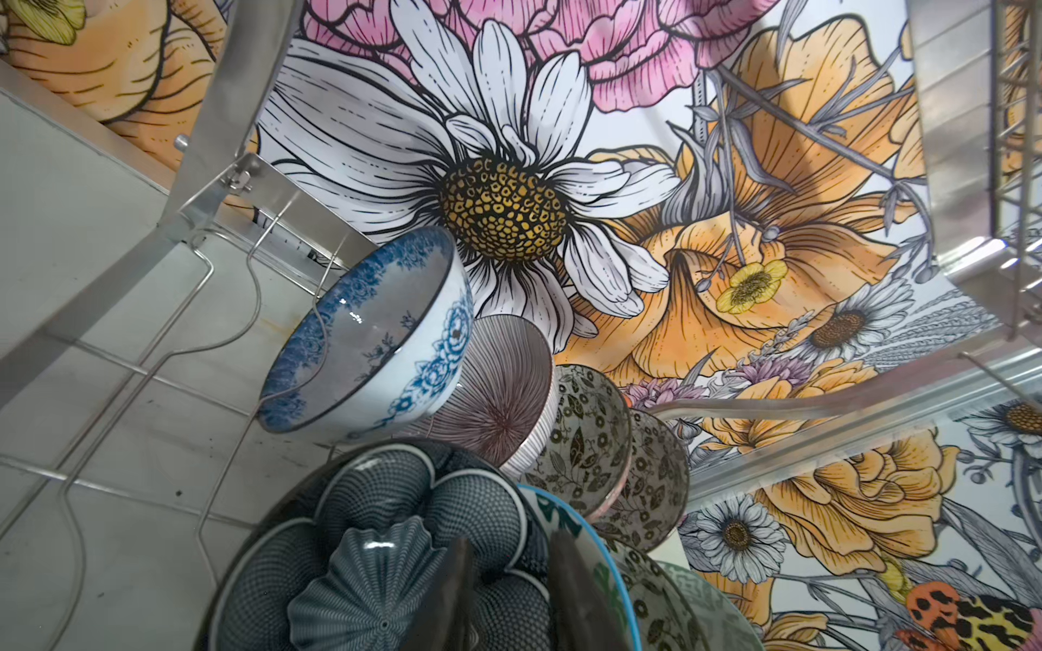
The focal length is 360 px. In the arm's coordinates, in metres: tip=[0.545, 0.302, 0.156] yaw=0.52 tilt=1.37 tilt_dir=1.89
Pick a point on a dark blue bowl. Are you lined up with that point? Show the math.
Dark blue bowl: at (383, 535)
Spot straight below the gripper: (337, 621)
Offset right in the picture: about 0.004 m
Offset up in the picture: about 0.028 m
Picture right, in the arm's axes = (cos(yaw), sin(yaw)) = (cos(0.52), sin(0.52)) = (0.868, 0.497)
Picture up, in the arm's axes = (-sin(yaw), cos(yaw)) = (-0.497, 0.868)
Move = offset right * picture right + offset up * picture up = 0.004 * (0.868, 0.497) + 0.028 * (-0.497, 0.868) = (-0.010, 0.026) m
Target = tip + move = (0.545, 0.302) + (-0.010, 0.026) = (0.535, 0.328) m
Distance to move = sqrt((-0.010)^2 + 0.026^2) = 0.028 m
Lined up (within 0.02 m)? 0.028 >= 0.02, so no
